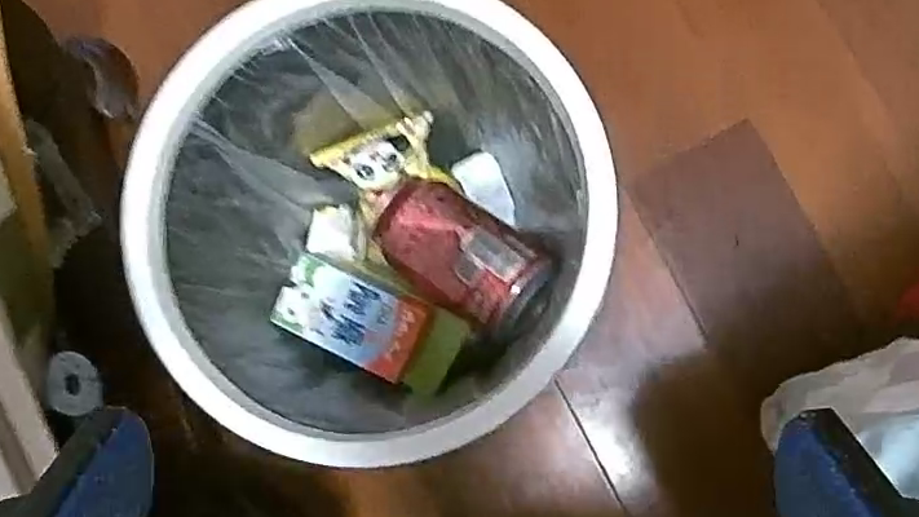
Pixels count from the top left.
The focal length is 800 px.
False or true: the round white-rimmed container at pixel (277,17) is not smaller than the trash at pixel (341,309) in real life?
true
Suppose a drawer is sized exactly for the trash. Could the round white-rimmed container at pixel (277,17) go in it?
no
